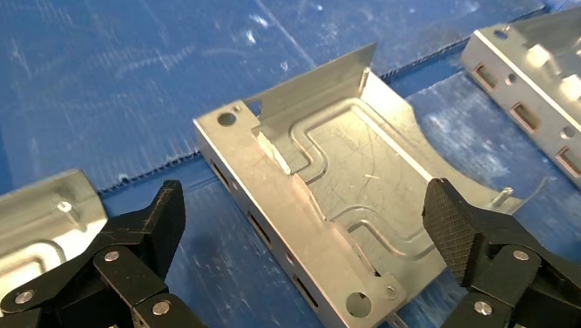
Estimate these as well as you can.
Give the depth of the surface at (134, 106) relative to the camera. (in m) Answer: 0.196m
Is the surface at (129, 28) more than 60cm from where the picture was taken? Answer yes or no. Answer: no
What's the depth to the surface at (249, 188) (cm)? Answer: 14.3cm
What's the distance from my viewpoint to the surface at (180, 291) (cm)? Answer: 14.7cm
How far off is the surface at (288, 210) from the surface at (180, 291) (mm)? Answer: 55mm
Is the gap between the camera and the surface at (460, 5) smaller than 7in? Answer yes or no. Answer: no
